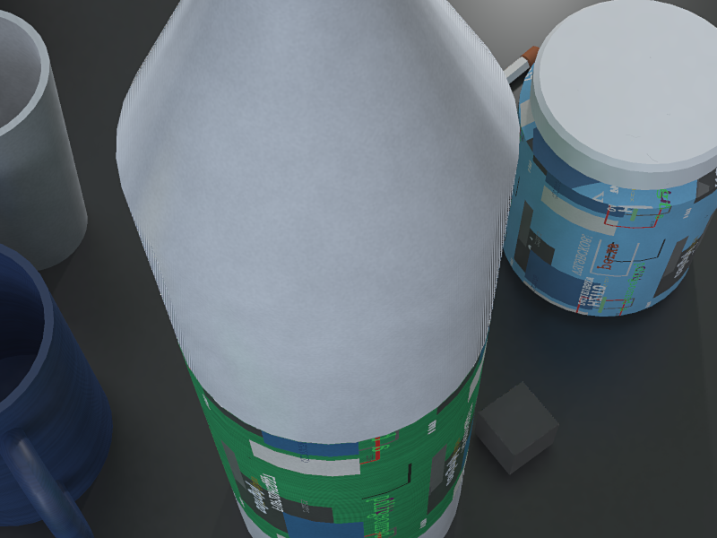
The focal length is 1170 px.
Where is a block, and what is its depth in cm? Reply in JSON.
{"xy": [515, 427], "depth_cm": 44.5}
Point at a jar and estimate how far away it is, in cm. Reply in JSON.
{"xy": [615, 157], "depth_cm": 39.7}
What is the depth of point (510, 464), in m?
0.45
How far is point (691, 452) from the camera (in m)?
0.46
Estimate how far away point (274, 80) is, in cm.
20.9
